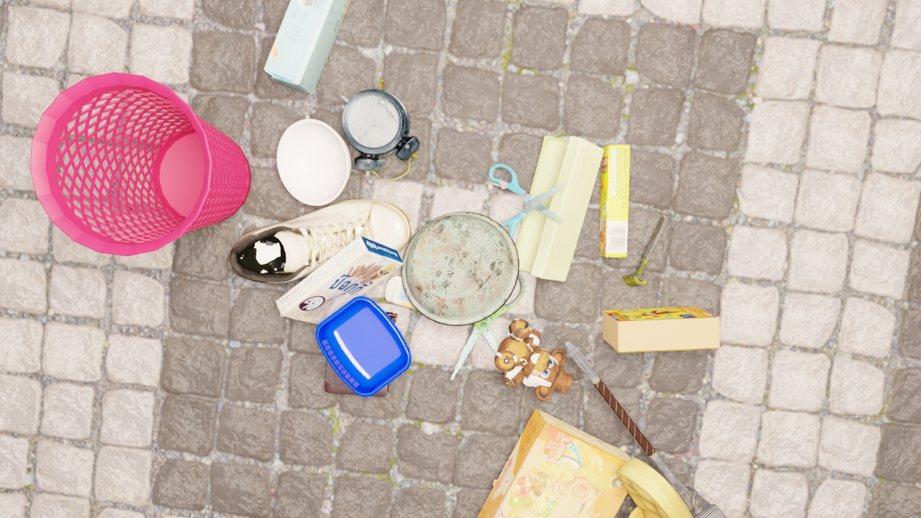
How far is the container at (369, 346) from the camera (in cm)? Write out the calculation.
Edge pixels: (320, 323), (386, 389)
Real span ≈ 12.3 cm
Apparent span = √((386 − 320)² + (389 − 323)²) = 93 px
Focal length ≈ 660 px
Distance from the camera = focal length × real span / apparent span = 660 × 12.3 / 93 = 87.3 cm
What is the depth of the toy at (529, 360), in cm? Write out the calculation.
Edge pixels: (500, 342), (567, 391)
Real span ≈ 11.1 cm
Apparent span = √((567 − 500)² + (391 − 342)²) = 83 px
Distance from the camera = focal length × real span / apparent span = 660 × 11.1 / 83 = 88.3 cm
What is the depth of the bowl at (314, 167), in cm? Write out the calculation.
Edge pixels: (314, 119), (314, 206)
Real span ≈ 11.4 cm
Apparent span = 206 − 119 = 87 px
Distance from the camera = focal length × real span / apparent span = 660 × 11.4 / 87 = 86.5 cm
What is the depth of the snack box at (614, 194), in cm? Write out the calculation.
Edge pixels: (616, 144), (613, 258)
Real span ≈ 15.1 cm
Apparent span = √((616 − 613)² + (258 − 144)²) = 114 px
Distance from the camera = focal length × real span / apparent span = 660 × 15.1 / 114 = 87.4 cm
